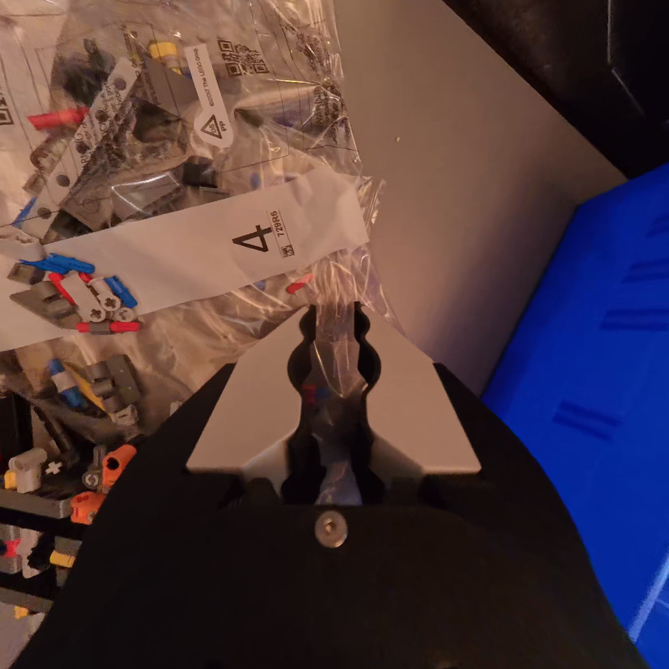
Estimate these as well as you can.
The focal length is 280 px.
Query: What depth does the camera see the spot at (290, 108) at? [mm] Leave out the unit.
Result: 135
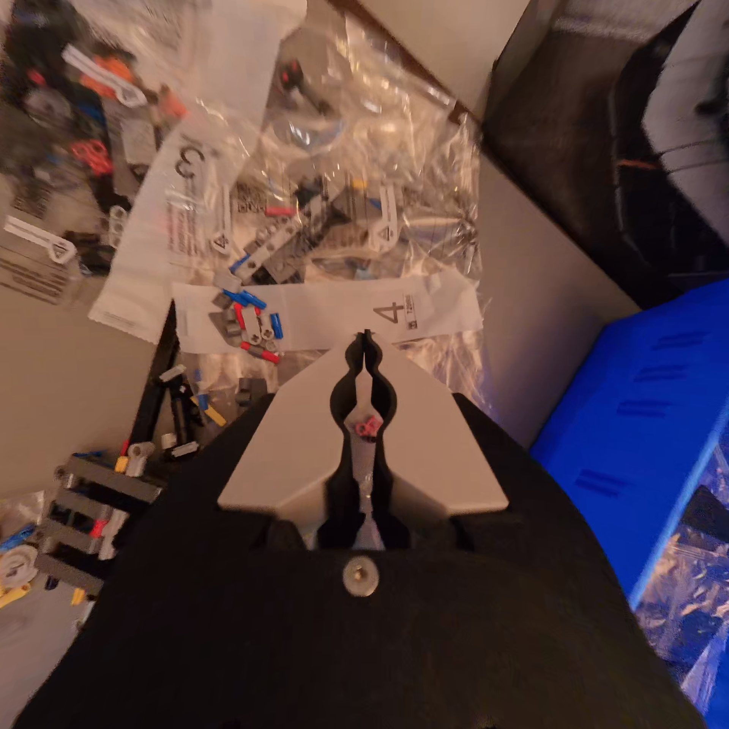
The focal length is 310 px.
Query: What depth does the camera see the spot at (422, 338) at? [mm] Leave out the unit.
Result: 199
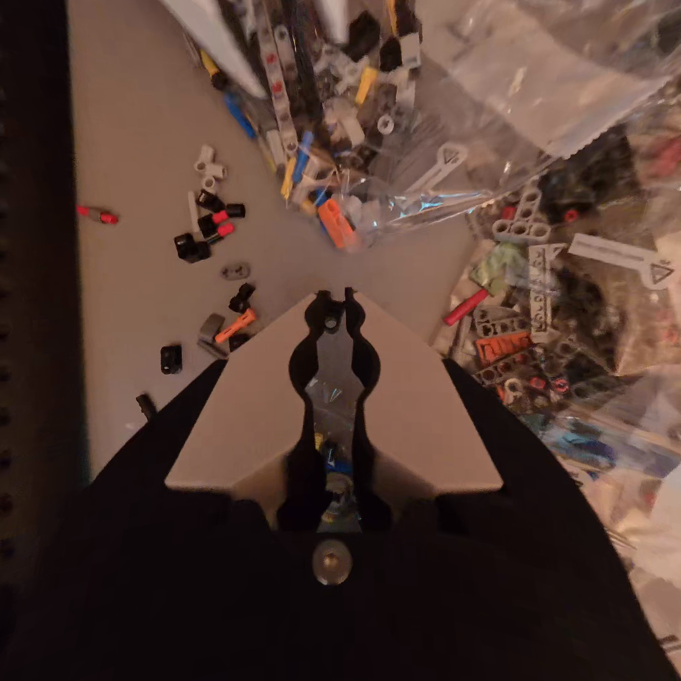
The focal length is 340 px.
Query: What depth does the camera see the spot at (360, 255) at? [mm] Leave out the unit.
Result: 175
